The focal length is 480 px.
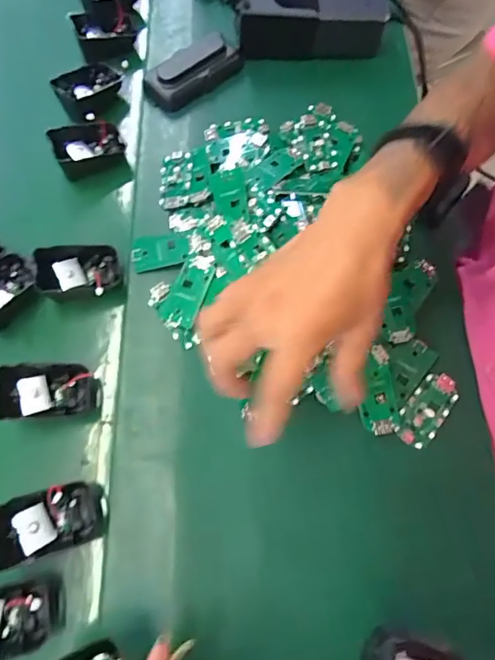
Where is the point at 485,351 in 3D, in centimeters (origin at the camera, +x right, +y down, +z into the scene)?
(18.5, 1.5, 37.3)

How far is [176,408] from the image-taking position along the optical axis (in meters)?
0.401

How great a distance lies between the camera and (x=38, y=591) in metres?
0.356

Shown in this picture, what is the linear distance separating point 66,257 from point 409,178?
0.291 meters

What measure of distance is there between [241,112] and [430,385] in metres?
0.345

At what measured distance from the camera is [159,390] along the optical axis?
398 millimetres

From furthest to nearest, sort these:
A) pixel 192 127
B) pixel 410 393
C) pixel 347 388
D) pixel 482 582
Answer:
1. pixel 192 127
2. pixel 482 582
3. pixel 410 393
4. pixel 347 388

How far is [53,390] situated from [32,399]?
0.66 inches

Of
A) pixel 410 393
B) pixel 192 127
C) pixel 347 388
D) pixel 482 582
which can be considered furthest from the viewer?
pixel 192 127

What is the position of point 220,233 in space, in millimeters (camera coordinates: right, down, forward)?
(-24, -87, 426)

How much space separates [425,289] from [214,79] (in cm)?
30.7

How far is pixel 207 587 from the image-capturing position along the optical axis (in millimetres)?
388

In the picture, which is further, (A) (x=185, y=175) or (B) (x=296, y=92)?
(B) (x=296, y=92)

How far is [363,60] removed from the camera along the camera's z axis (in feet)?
1.708

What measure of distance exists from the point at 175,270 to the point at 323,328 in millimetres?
193

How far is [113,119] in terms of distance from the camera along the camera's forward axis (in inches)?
20.40

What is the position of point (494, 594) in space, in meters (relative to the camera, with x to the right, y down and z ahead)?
(0.214, 0.227, 0.431)

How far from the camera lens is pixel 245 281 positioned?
318mm

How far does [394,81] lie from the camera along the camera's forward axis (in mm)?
533

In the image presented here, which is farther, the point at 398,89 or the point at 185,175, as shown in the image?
the point at 398,89

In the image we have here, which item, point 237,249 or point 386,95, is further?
point 386,95

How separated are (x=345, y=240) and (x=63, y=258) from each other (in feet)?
0.858

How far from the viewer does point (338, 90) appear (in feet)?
1.737
